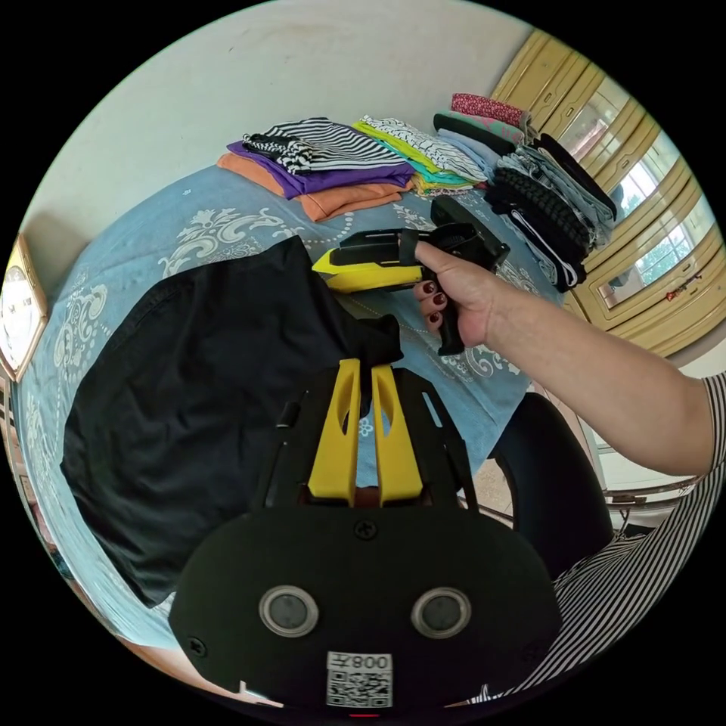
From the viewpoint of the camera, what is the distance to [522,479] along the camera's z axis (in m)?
0.34

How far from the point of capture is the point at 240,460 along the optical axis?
250 millimetres

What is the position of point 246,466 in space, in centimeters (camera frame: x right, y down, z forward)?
(-16.3, 13.4, 25.0)

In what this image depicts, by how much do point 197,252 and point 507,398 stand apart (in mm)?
730

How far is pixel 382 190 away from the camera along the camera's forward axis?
45.9cm

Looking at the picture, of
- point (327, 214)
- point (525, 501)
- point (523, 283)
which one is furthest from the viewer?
point (523, 283)

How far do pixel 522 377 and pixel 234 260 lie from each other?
2.128 ft

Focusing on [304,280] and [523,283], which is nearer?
[304,280]

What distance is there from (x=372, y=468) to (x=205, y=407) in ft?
0.84

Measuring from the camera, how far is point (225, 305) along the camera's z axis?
299mm

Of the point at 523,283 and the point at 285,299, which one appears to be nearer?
the point at 285,299

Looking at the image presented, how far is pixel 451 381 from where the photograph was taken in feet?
1.17

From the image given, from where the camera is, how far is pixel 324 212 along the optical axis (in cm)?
40.7

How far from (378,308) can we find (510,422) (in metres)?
0.37

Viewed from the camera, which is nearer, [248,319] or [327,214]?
[248,319]

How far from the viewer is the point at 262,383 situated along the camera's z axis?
287 mm

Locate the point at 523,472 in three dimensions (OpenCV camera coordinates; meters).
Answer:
(0.338, 0.218, 0.342)

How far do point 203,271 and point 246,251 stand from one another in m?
0.11

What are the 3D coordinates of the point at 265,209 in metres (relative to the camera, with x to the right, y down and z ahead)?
(-0.248, -0.402, 0.409)

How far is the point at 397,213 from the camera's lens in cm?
49.6

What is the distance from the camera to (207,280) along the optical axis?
0.30 m

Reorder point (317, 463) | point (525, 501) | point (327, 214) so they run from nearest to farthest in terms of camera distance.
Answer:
point (317, 463) < point (525, 501) < point (327, 214)

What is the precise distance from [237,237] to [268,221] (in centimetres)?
8.4
